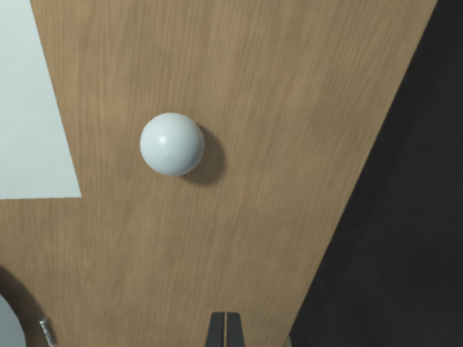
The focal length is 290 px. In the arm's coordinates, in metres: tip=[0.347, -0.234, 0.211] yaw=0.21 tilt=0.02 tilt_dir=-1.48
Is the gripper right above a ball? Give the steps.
Ball: pixel (172, 144)
Where the gripper would land: (229, 183)
Offset right in the image ≈ -0.035 m
Offset up in the image ≈ 0.044 m
Image right, in the arm's axes = (cos(yaw), sin(yaw)) = (cos(0.21), sin(0.21)) = (0.978, 0.208)
Image up, in the arm's axes = (-sin(yaw), cos(yaw)) = (-0.208, 0.978)
Move = offset right × image right + offset up × image up = -0.035 × (0.978, 0.208) + 0.044 × (-0.208, 0.978) = (-0.043, 0.036) m
New position = tip + move = (0.347, -0.234) + (-0.043, 0.036) = (0.304, -0.198) m
Distance to move = √((-0.043)² + 0.036²) = 0.056 m
Lined up (within 0.02 m)? 0.056 ≥ 0.02, so no
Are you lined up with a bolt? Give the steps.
Bolt: pixel (46, 330)
Where the gripper would land: (229, 183)
Offset right in the image ≈ -0.178 m
Offset up in the image ≈ -0.164 m
Image right, in the arm's axes = (cos(yaw), sin(yaw)) = (cos(0.21), sin(0.21)) = (0.978, 0.208)
Image up, in the arm's axes = (-sin(yaw), cos(yaw)) = (-0.208, 0.978)
Move = offset right × image right + offset up × image up = -0.178 × (0.978, 0.208) + (-0.164) × (-0.208, 0.978) = (-0.140, -0.197) m
New position = tip + move = (0.347, -0.234) + (-0.140, -0.197) = (0.207, -0.431) m
Distance to move = √((-0.140)² + (-0.197)²) = 0.242 m
Lined up (within 0.02 m)? 0.242 ≥ 0.02, so no
